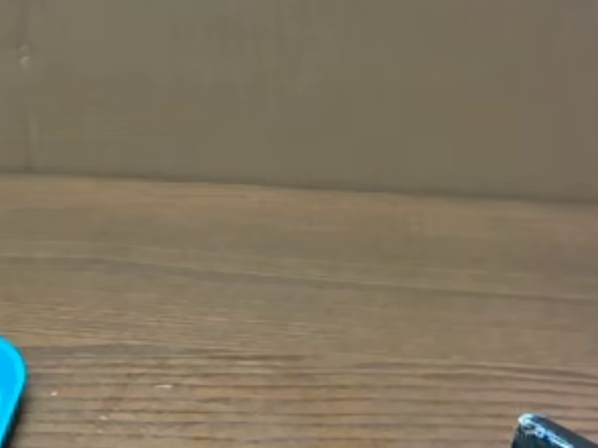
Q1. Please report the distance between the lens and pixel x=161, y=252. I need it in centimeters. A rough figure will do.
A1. About 50 centimeters.

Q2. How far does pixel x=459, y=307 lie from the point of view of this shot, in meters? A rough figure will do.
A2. About 0.48 meters.

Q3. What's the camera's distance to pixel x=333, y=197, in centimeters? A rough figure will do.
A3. About 62 centimeters.

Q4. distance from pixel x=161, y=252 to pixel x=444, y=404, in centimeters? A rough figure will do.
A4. About 23 centimeters.

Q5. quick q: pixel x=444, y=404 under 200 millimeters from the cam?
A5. No.

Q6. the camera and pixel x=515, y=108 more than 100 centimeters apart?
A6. No.

